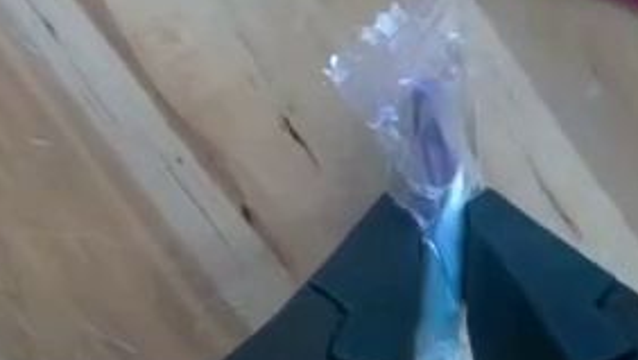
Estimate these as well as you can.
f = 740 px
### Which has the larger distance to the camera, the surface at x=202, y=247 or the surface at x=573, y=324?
The surface at x=202, y=247.

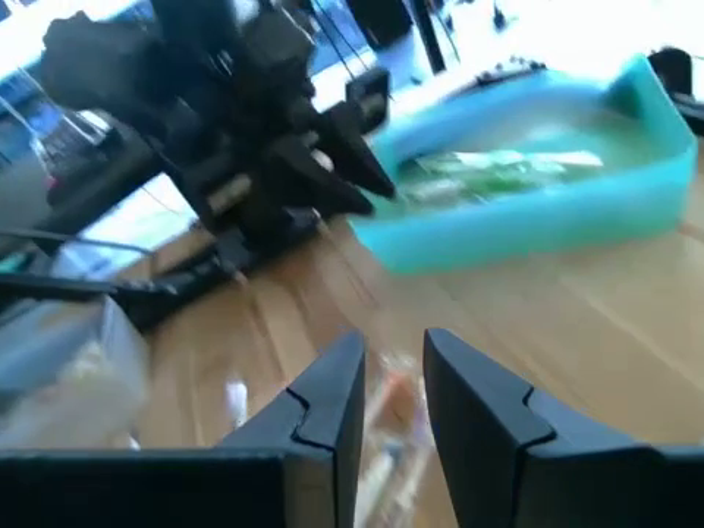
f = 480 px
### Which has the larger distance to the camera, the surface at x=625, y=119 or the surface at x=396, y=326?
The surface at x=625, y=119.

